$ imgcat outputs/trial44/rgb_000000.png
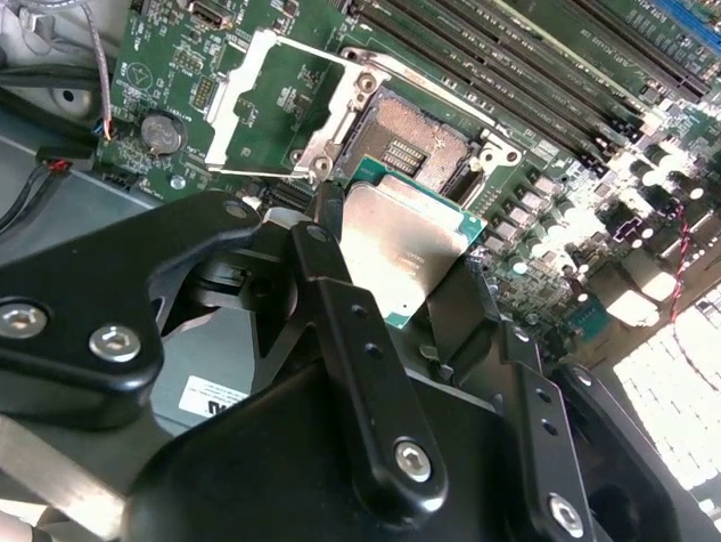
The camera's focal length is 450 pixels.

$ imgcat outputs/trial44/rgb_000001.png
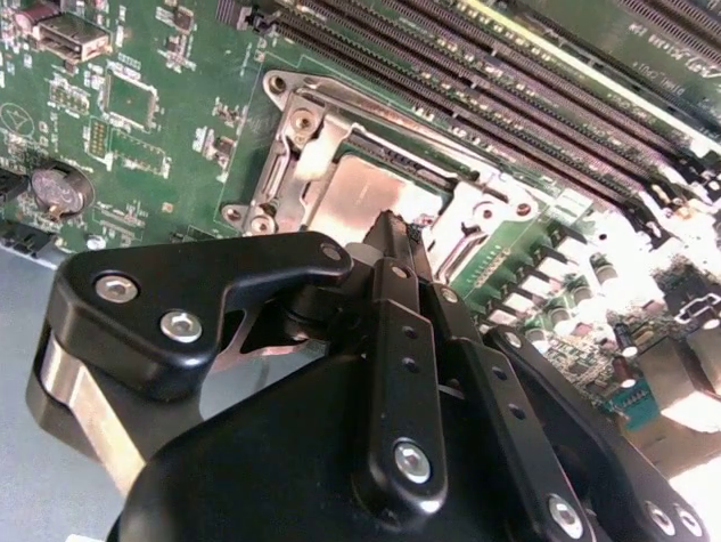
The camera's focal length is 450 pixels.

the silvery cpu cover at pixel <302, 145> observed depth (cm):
15.2
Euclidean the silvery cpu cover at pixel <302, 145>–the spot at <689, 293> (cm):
15.0
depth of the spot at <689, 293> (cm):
16.5
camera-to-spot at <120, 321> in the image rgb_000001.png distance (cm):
6.8
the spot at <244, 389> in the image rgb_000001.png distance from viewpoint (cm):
20.0
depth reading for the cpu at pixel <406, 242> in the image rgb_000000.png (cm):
14.7
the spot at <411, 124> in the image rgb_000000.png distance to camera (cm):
22.0
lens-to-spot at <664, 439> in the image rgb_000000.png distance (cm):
21.7
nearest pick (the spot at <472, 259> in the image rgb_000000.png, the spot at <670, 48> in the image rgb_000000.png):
spot at <472, 259> in the image rgb_000000.png
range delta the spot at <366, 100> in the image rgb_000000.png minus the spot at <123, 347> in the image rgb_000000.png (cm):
15.1
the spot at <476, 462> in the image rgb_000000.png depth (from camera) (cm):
7.7
